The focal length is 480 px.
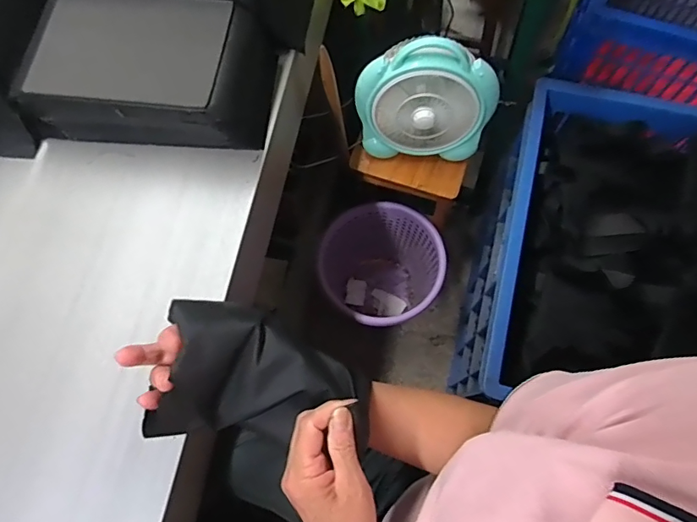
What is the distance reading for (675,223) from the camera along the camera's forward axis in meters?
0.818

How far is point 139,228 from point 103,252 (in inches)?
2.01

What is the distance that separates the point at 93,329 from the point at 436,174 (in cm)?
64.9

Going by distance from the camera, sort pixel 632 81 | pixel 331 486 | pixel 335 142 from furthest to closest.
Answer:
pixel 632 81
pixel 335 142
pixel 331 486

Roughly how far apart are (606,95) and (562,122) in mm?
105

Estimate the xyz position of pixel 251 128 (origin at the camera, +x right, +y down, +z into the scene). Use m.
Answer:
(-0.124, -0.170, 0.621)

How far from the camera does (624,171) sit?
861 millimetres

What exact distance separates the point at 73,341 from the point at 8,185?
24.6cm

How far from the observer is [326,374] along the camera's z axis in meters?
0.447

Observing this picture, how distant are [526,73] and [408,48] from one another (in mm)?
759

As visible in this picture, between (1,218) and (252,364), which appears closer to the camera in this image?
(252,364)

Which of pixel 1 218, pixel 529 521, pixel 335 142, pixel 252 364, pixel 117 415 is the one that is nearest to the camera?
pixel 529 521

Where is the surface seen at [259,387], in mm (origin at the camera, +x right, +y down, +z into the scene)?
(-78, 111, 423)

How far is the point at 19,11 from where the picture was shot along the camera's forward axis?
1.971ft

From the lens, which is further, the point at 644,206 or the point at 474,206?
the point at 474,206

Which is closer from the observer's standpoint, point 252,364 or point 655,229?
point 252,364

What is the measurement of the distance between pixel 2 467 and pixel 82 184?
337 mm

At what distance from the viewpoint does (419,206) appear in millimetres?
1046

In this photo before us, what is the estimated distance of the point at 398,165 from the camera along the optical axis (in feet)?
3.100

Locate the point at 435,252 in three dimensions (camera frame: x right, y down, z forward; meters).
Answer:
(0.191, -0.018, 1.068)

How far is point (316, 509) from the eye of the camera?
364 millimetres

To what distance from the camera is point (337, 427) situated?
382 millimetres

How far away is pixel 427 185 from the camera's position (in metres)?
0.932
